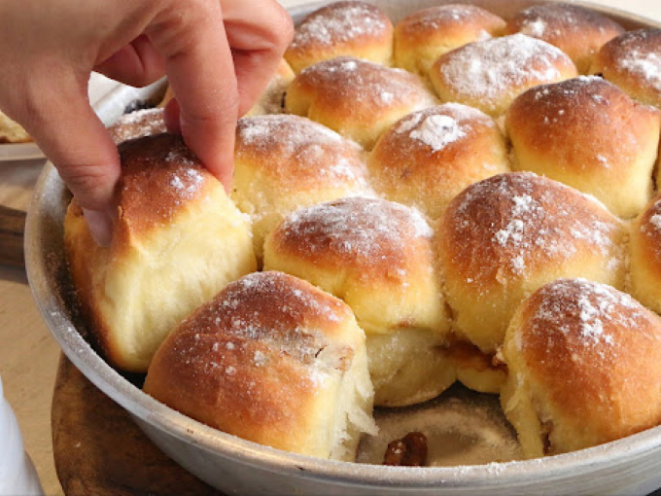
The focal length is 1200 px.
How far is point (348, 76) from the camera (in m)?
0.451
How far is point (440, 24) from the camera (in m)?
0.496
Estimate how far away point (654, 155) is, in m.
0.427
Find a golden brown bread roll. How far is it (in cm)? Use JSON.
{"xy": [156, 249], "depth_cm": 37.7}
